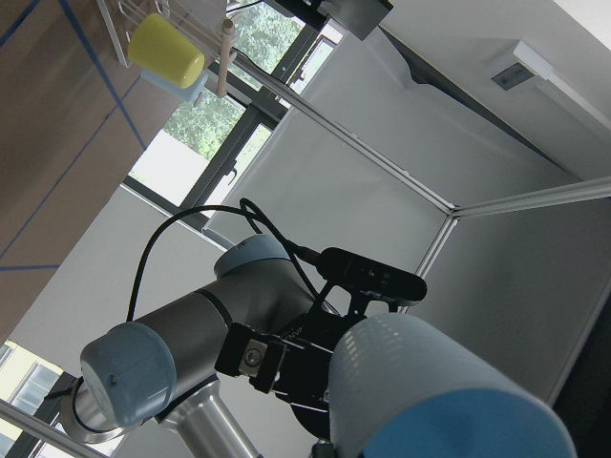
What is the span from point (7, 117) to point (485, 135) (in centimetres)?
296.4

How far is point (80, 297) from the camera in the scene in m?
2.257

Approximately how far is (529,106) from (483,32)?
614 mm

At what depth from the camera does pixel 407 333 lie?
185 millimetres

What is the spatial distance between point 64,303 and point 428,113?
243.4 centimetres

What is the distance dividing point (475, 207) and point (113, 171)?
101.6cm

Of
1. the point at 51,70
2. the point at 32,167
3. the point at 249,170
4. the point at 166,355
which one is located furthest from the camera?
the point at 249,170

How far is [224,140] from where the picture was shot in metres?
2.733

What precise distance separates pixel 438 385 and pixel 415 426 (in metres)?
0.056

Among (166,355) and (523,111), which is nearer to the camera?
(166,355)

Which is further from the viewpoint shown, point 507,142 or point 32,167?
point 507,142

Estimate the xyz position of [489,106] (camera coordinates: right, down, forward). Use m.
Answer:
(1.224, -0.837, 2.964)

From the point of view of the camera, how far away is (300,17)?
3.763 ft

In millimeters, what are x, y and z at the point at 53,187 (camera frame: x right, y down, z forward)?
(-486, -85, 856)

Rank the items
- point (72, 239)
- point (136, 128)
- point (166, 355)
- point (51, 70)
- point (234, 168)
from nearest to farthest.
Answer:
point (166, 355) → point (51, 70) → point (136, 128) → point (72, 239) → point (234, 168)

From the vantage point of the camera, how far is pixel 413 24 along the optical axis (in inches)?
104.76

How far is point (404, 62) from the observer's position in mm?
2908

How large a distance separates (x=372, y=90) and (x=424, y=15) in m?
0.518

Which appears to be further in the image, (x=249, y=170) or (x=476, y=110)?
(x=476, y=110)

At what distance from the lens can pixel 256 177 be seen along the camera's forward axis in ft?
8.430

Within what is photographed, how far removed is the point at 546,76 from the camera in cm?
234.6

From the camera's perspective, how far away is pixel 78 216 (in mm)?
1095

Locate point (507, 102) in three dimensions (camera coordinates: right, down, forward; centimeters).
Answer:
(127.8, -82.0, 281.5)
